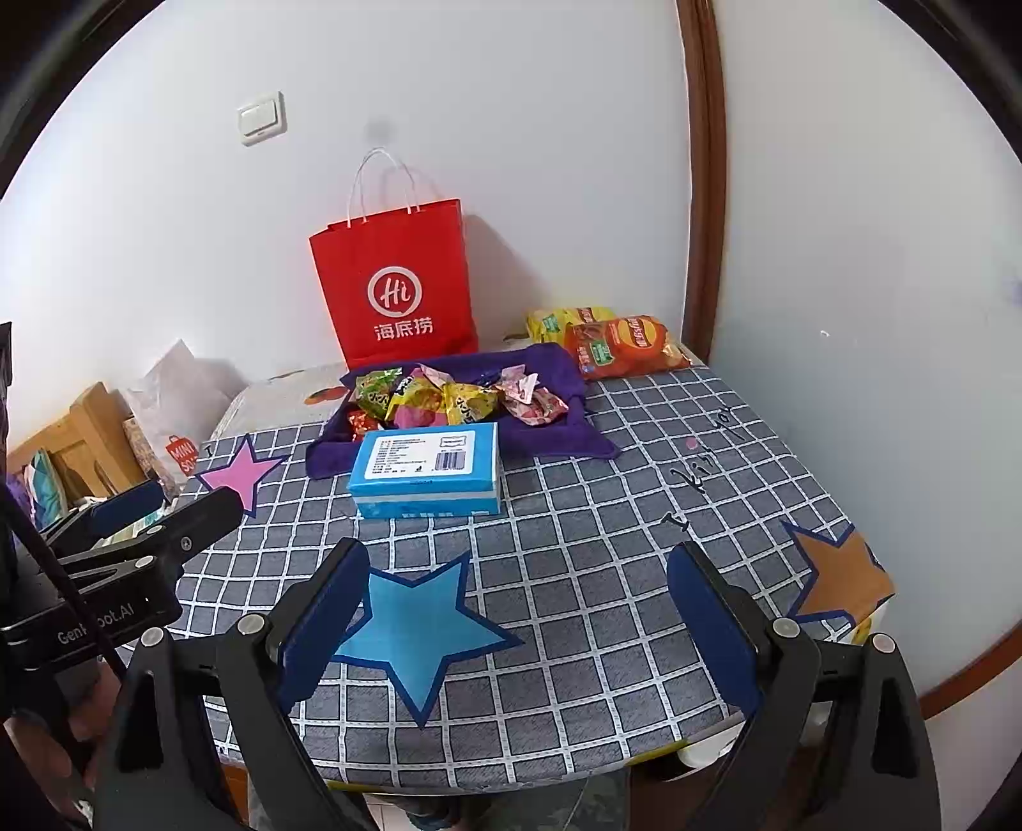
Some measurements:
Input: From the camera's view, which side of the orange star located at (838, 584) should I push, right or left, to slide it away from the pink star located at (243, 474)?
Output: Left.
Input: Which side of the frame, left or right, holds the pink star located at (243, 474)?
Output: Left.
